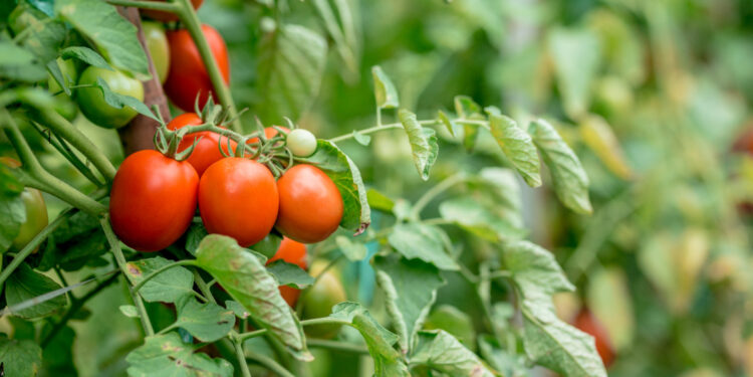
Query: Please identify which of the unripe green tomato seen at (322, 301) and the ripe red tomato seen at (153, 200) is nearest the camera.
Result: the ripe red tomato
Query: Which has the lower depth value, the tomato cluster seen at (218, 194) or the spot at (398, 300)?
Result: the tomato cluster seen at (218, 194)
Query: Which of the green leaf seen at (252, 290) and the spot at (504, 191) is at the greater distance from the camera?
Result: the spot at (504, 191)
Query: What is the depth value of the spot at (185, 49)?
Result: ~27.5 in
